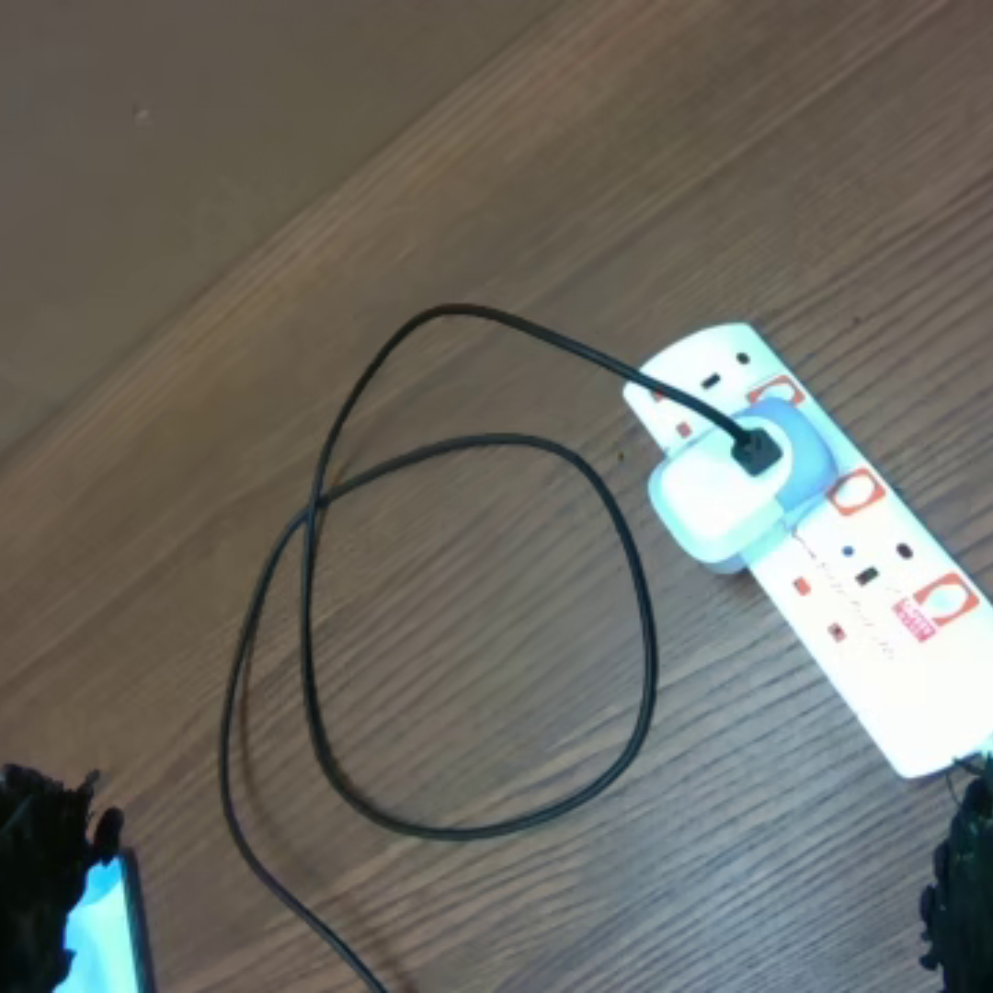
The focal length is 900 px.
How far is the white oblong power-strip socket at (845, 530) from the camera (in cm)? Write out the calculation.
True span ≈ 6.4 cm
Edges: (769, 595), (891, 491)
Span in pixels = √((891 − 769)² + (595 − 491)²) = 160 px
Distance = focal length × true span ÷ span in pixels = 900 × 6.4 ÷ 160 = 36.0 cm
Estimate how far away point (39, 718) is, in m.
0.540
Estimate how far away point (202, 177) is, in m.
0.529
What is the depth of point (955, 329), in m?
0.386
